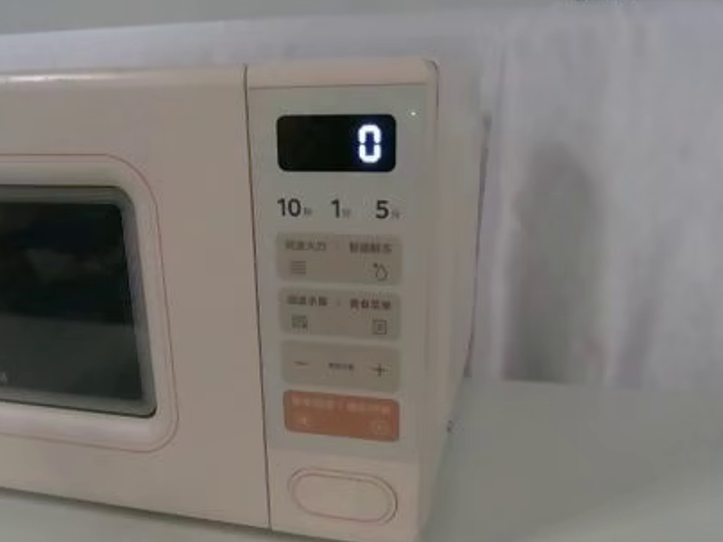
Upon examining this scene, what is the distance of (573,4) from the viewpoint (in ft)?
2.015

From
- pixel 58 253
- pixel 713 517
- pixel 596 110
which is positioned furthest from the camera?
pixel 596 110

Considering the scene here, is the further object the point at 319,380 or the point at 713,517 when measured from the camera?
the point at 713,517

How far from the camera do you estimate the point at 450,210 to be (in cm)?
37.3

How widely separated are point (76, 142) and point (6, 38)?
479mm

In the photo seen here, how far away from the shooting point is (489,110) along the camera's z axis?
2.085 feet

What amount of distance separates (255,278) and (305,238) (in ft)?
0.107

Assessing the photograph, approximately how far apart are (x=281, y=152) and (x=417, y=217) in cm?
6.6

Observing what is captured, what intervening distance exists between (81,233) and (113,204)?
26 millimetres

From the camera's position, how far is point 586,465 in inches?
18.47

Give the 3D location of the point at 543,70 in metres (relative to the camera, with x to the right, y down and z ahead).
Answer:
(0.152, -0.167, 0.620)

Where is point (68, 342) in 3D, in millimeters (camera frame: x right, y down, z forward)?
(-161, 39, 377)

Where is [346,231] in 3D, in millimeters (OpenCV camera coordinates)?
(-7, -17, 319)

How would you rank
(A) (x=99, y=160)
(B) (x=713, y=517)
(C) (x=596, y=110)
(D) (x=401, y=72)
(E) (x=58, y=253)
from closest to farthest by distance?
(D) (x=401, y=72) → (A) (x=99, y=160) → (E) (x=58, y=253) → (B) (x=713, y=517) → (C) (x=596, y=110)

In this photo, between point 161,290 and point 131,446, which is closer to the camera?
point 161,290

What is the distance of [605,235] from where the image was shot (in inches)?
25.11

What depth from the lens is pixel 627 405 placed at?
0.559 m

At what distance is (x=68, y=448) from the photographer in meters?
0.387

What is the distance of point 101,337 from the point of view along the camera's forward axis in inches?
14.61

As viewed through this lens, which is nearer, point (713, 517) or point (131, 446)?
point (131, 446)

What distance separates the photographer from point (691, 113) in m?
0.604

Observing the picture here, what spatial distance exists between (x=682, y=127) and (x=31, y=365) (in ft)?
1.740

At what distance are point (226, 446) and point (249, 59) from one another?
416mm
